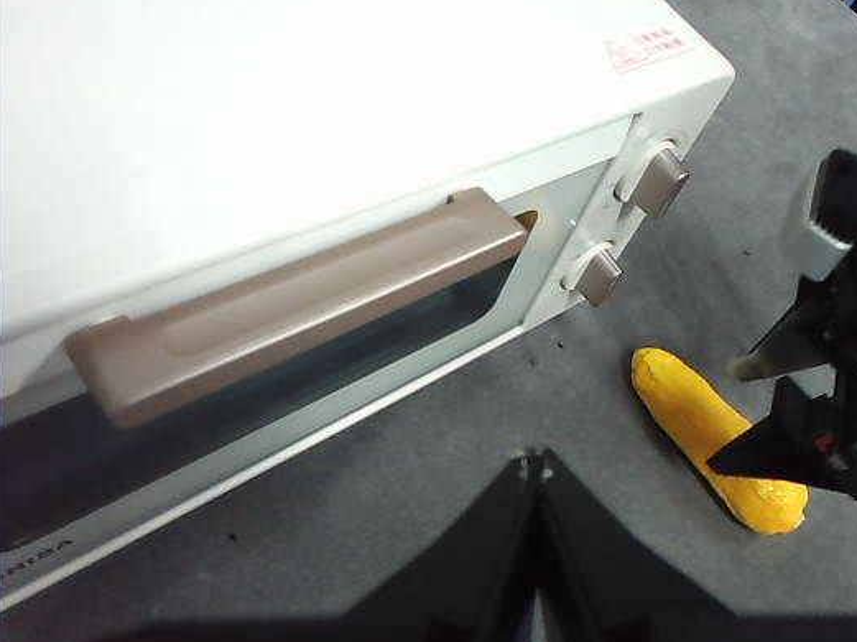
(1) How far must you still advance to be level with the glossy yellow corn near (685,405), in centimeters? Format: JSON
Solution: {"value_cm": 29.5}
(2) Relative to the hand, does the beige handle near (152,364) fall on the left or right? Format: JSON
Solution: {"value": "left"}
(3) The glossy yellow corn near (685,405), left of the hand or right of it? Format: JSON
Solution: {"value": "right"}
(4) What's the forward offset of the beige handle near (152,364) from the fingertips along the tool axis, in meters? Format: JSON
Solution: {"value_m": 0.068}
